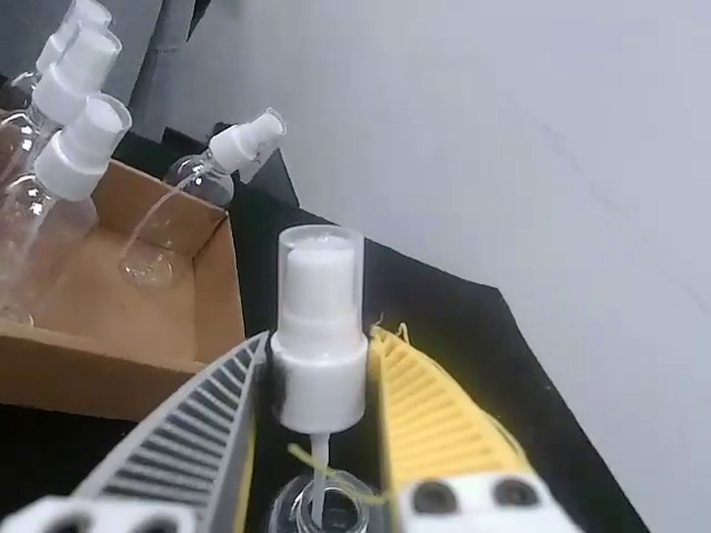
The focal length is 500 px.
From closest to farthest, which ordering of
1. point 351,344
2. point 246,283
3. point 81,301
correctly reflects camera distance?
point 351,344, point 81,301, point 246,283

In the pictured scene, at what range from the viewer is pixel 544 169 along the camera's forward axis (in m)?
0.813

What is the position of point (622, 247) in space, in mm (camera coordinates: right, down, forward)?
(394, -19, 717)

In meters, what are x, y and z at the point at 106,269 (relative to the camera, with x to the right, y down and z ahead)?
(-0.164, 0.006, 0.351)

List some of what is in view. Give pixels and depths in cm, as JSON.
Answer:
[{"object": "plain pale wall", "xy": [500, 132], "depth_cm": 88.0}]

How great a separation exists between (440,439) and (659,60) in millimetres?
817

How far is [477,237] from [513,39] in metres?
0.350

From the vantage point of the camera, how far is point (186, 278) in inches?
15.00

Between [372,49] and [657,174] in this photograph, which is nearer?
[657,174]

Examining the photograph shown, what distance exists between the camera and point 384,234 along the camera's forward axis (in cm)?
104.6

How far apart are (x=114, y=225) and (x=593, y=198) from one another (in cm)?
66.5

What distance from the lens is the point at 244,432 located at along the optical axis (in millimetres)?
99

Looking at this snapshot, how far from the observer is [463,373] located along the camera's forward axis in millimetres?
577

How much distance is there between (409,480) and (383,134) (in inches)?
41.19

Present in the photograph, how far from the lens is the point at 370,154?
1101 millimetres

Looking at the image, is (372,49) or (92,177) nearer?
(92,177)

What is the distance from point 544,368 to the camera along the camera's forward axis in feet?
2.553

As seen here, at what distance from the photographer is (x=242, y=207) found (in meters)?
0.527
